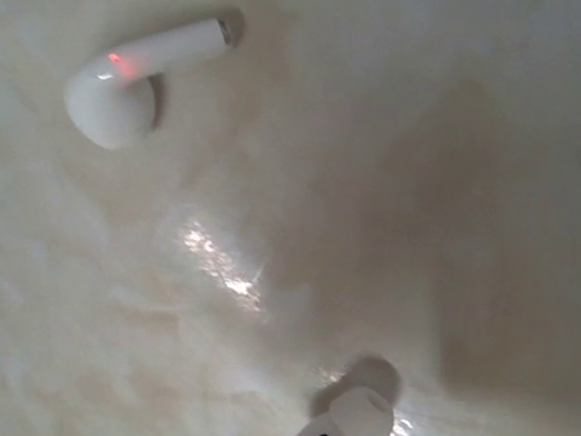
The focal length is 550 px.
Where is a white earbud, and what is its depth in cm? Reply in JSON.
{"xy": [109, 95], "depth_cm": 9.9}
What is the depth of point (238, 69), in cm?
9.9
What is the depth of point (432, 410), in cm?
10.9
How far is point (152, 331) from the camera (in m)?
0.12
